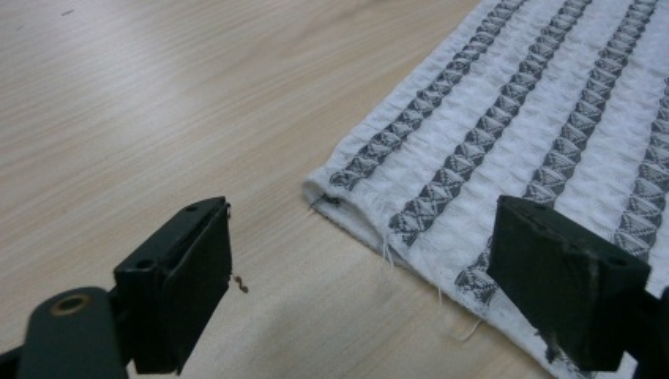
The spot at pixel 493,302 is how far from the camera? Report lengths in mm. About 119 millimeters.
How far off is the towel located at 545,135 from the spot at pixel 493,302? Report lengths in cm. Looks like 8.7 centimeters.
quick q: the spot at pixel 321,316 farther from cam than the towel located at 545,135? no
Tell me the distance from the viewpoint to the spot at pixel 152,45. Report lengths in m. Roughly 0.216 meters.
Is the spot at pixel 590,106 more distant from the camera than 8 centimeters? yes
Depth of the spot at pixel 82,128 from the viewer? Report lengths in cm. 17.7 centimeters, roughly.
